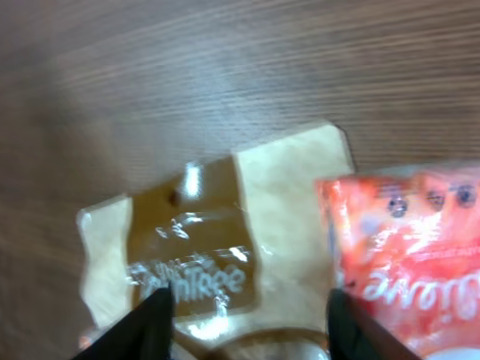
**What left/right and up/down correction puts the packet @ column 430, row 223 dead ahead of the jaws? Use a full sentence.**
To aim the arm at the packet @ column 430, row 223, jog it 4.8 cm to the right and 2.5 cm up.

